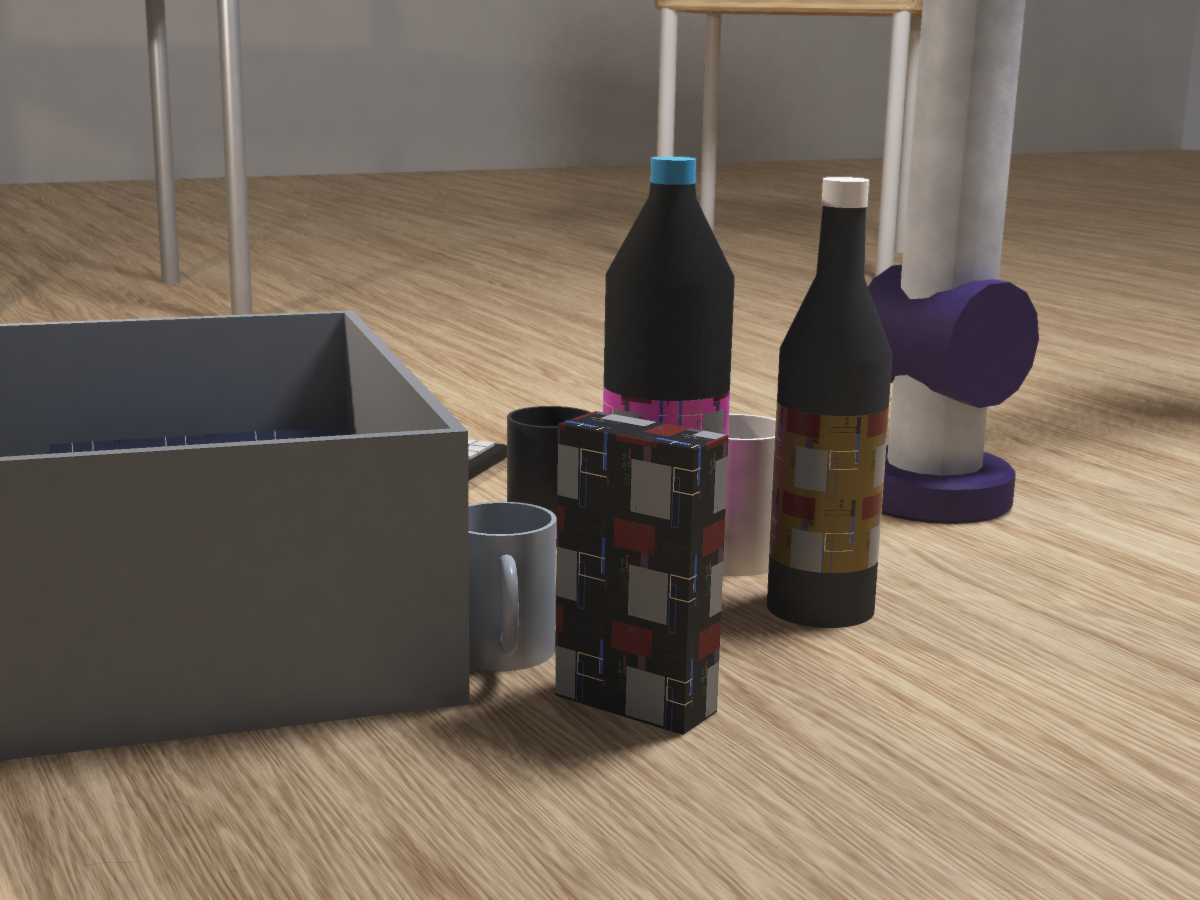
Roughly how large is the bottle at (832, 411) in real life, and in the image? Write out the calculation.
Actual size ≈ 30.4 cm
Opposite edges: (821, 627), (845, 177)
Apparent size = sqrt((845 - 821)^2 + (627 - 177)^2) = 451 px
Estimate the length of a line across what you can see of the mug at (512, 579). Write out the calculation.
Actual size ≈ 11.3 cm
Opposite edges: (512, 502), (512, 670)
Apparent size = 670 - 502 = 168 px
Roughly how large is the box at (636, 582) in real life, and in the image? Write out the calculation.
Actual size ≈ 17.7 cm
Opposite edges: (631, 718), (643, 420)
Apparent size = sqrt((643 - 631)^2 + (718 - 420)^2) = 298 px
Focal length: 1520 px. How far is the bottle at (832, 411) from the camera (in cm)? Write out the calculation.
Distance = focal length * actual size / apparent size = 1520 * 30.4 / 451 = 102.5 cm
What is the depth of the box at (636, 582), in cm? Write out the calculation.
Distance = focal length * actual size / apparent size = 1520 * 17.7 / 298 = 90.3 cm
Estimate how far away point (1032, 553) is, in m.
1.205
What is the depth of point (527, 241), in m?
2.943
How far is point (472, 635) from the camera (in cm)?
96.2
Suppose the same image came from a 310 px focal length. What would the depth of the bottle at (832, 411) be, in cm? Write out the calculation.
Distance = focal length * actual size / apparent size = 310 * 30.4 / 451 = 20.9 cm
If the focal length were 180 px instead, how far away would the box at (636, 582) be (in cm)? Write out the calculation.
Distance = focal length * actual size / apparent size = 180 * 17.7 / 298 = 10.7 cm
